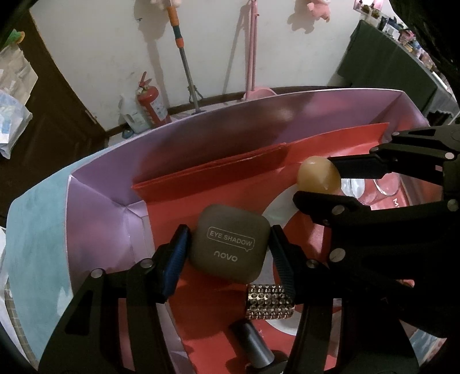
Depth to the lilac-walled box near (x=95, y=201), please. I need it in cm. around 10.1 centimetres
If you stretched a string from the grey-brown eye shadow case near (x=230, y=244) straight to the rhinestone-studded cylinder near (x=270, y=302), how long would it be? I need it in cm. around 4.5 centimetres
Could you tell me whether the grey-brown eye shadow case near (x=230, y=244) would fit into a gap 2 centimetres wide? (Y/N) N
